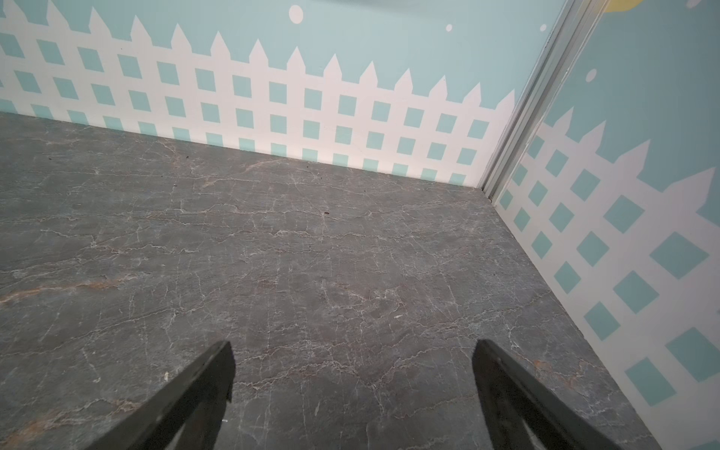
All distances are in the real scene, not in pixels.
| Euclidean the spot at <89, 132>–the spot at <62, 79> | 115 mm |
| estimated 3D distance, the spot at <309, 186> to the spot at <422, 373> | 275 mm |
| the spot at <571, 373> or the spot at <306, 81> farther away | the spot at <306, 81> |
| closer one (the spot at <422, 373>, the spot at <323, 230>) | the spot at <422, 373> |
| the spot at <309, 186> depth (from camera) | 388 mm |
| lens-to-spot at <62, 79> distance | 425 mm |
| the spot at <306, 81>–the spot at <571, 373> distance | 480 mm |
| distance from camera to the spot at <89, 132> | 405 mm |
